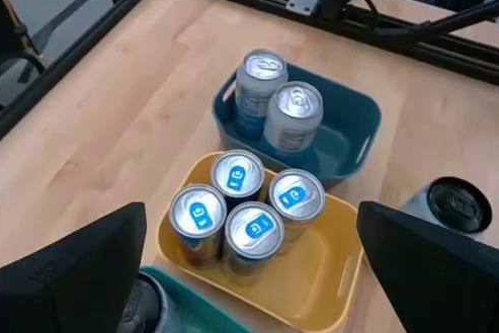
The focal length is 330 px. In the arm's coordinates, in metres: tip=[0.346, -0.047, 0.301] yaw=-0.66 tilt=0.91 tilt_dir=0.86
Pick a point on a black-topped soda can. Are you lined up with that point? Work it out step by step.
Black-topped soda can: at (449, 203)
Going straight down, the gripper lands at: (218, 314)
Gap right in the image ≈ 0.197 m
Gap up in the image ≈ 0.077 m
Image right, in the arm's axes = (cos(yaw), sin(yaw)) = (cos(-0.66), sin(-0.66)) = (0.790, -0.613)
Image up, in the arm's axes = (-sin(yaw), cos(yaw)) = (0.613, 0.790)
Move = gap right * image right + gap up * image up = 0.197 * (0.790, -0.613) + 0.077 * (0.613, 0.790) = (0.203, -0.060) m
New position = tip + move = (0.346, -0.047) + (0.203, -0.060) = (0.549, -0.107) m
Length of the move = sqrt(0.203^2 + (-0.060)^2) = 0.212 m
Lined up (within 0.02 m)? 0.212 >= 0.02, so no
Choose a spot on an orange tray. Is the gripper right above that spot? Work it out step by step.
Orange tray: at (302, 292)
Going straight down, the gripper lands at: (218, 314)
Gap right in the image ≈ 0.102 m
Gap up in the image ≈ 0.032 m
Image right, in the arm's axes = (cos(yaw), sin(yaw)) = (cos(-0.66), sin(-0.66)) = (0.790, -0.613)
Image up, in the arm's axes = (-sin(yaw), cos(yaw)) = (0.613, 0.790)
Move = gap right * image right + gap up * image up = 0.102 * (0.790, -0.613) + 0.032 * (0.613, 0.790) = (0.100, -0.037) m
New position = tip + move = (0.346, -0.047) + (0.100, -0.037) = (0.446, -0.084) m
Length of the move = sqrt(0.100^2 + (-0.037)^2) = 0.107 m
Lined up (within 0.02 m)? 0.107 >= 0.02, so no
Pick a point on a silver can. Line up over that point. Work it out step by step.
Silver can: at (197, 205)
Going straight down, the gripper lands at: (218, 314)
Gap right in the image ≈ -0.023 m
Gap up in the image ≈ 0.081 m
Image right, in the arm's axes = (cos(yaw), sin(yaw)) = (cos(-0.66), sin(-0.66)) = (0.790, -0.613)
Image up, in the arm's axes = (-sin(yaw), cos(yaw)) = (0.613, 0.790)
Move = gap right * image right + gap up * image up = -0.023 * (0.790, -0.613) + 0.081 * (0.613, 0.790) = (0.031, 0.078) m
New position = tip + move = (0.346, -0.047) + (0.031, 0.078) = (0.377, 0.031) m
Length of the move = sqrt(0.031^2 + 0.078^2) = 0.084 m
Already lined up (within 0.02 m)? 0.084 >= 0.02, so no
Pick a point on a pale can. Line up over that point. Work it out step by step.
Pale can: at (261, 74)
Going straight down, the gripper lands at: (218, 314)
Gap right in the image ≈ 0.048 m
Gap up in the image ≈ 0.260 m
Image right, in the arm's axes = (cos(yaw), sin(yaw)) = (cos(-0.66), sin(-0.66)) = (0.790, -0.613)
Image up, in the arm's axes = (-sin(yaw), cos(yaw)) = (0.613, 0.790)
Move = gap right * image right + gap up * image up = 0.048 * (0.790, -0.613) + 0.260 * (0.613, 0.790) = (0.197, 0.176) m
New position = tip + move = (0.346, -0.047) + (0.197, 0.176) = (0.543, 0.129) m
Length of the move = sqrt(0.197^2 + 0.176^2) = 0.264 m
Already lined up (within 0.02 m)? 0.264 >= 0.02, so no
